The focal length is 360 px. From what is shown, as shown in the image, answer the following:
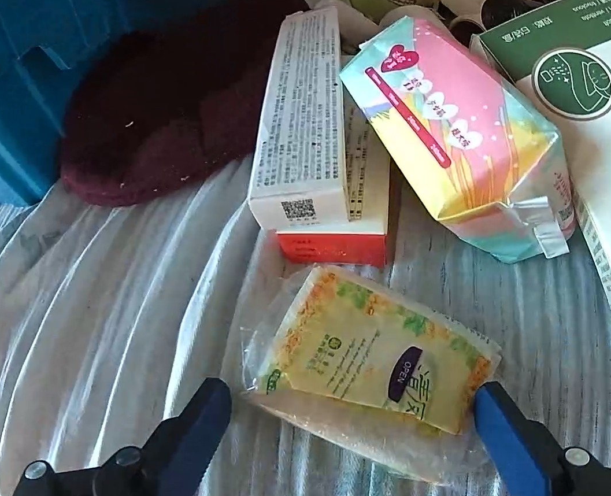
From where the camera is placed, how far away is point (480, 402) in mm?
87

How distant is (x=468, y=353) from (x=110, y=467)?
4.09 inches

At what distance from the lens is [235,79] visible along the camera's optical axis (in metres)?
0.163

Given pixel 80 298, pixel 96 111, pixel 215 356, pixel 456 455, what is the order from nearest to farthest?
pixel 456 455 → pixel 215 356 → pixel 80 298 → pixel 96 111

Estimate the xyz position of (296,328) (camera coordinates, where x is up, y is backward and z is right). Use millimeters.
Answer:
(-23, -101, -3)

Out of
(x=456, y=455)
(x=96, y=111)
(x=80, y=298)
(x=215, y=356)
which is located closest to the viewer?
(x=456, y=455)

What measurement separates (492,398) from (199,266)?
0.354 feet

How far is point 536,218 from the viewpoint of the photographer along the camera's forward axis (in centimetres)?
9.2

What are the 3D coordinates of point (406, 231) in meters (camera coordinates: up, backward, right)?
(0.007, -0.130, 0.037)

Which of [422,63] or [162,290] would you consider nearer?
[422,63]

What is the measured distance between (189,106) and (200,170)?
38 mm

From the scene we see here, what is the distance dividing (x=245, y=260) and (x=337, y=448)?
0.235 ft

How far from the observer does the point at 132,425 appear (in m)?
0.102

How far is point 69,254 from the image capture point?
0.480 ft

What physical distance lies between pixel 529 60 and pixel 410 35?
45 millimetres

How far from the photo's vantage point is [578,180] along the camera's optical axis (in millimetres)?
87

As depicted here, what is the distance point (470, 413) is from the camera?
3.52 inches

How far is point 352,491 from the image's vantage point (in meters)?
0.085

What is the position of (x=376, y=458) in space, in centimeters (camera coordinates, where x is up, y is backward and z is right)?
(-5.8, -8.5, 1.8)

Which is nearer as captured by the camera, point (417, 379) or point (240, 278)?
point (417, 379)

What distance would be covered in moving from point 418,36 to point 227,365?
0.425 ft

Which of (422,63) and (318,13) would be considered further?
(318,13)

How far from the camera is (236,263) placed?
0.127 metres
